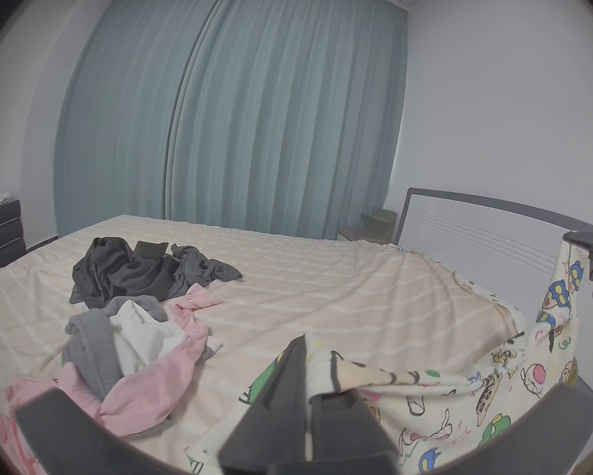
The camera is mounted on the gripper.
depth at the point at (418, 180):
106.9 cm
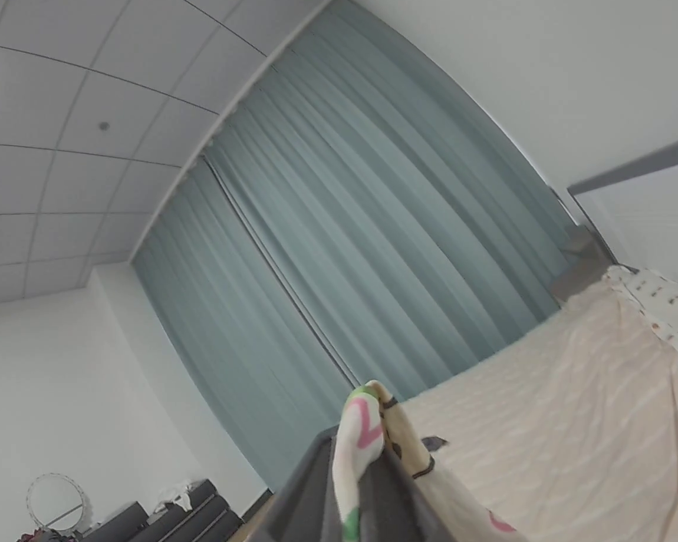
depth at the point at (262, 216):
223.2 cm
